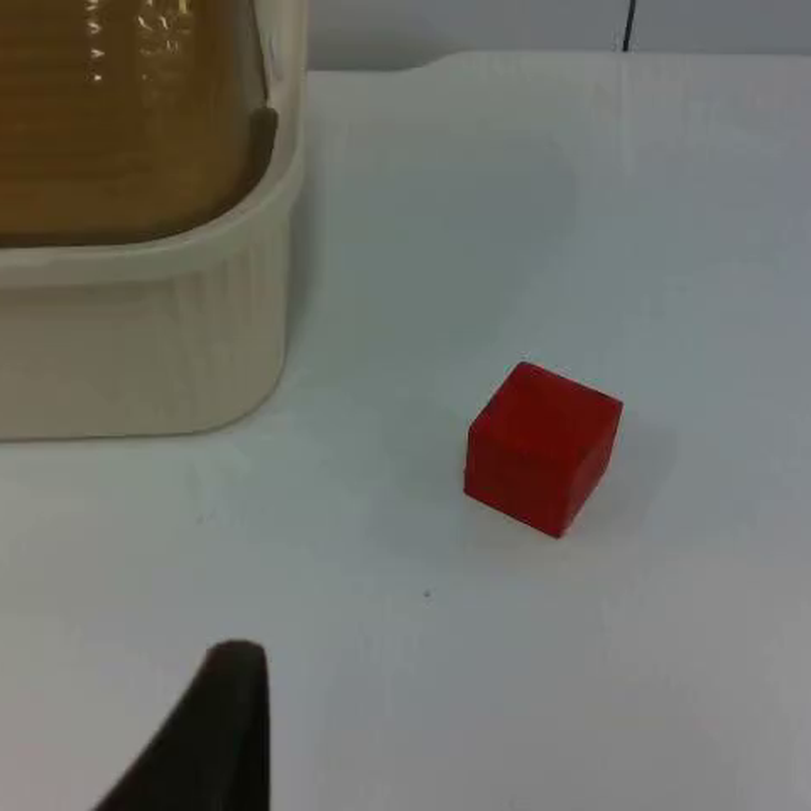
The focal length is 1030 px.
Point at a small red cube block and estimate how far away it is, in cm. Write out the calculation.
Location: (544, 450)
Edge pixels: (506, 514), (570, 379)
Size in pixels = √((570 - 506)² + (514 - 379)²) = 149 px
Real size ≈ 6.7 cm
Distance = focal length · real size / size in pixels = 1030 · 6.7 / 149 = 46.3 cm
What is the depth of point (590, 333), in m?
0.545
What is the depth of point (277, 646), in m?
0.434
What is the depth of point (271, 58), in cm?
46.4
